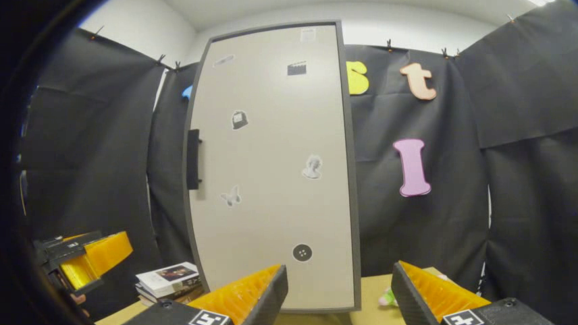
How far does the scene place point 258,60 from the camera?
19.20 inches

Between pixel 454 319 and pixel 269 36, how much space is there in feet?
2.170

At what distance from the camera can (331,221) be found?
0.402m

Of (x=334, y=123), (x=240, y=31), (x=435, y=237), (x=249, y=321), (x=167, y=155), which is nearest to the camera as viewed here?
(x=249, y=321)

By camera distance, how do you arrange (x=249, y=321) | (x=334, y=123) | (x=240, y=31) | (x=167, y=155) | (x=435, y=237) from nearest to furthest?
(x=249, y=321) → (x=334, y=123) → (x=240, y=31) → (x=435, y=237) → (x=167, y=155)

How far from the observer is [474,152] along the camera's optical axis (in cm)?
77.1

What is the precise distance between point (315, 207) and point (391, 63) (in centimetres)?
108.0

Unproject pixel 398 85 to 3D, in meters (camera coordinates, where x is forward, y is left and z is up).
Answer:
(0.953, -0.532, 0.471)

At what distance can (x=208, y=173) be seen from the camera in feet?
1.534

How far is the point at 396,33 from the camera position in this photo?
43.56 inches

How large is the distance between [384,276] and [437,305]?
0.881 m

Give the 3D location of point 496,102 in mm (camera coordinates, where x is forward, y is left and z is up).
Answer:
(622, -920, 361)

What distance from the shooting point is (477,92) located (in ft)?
2.440

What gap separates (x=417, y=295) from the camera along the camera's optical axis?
7.7cm

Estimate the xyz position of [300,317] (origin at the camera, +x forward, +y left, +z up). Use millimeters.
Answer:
(500, -4, -524)

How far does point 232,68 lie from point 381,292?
93.5 cm

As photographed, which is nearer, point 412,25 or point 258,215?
point 258,215

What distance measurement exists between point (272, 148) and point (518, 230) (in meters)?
1.067

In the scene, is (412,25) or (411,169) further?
(412,25)

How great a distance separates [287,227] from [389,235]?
65.7cm

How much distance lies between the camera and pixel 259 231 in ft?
1.411

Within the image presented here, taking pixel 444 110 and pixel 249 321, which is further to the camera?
pixel 444 110

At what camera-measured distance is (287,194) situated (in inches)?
16.76
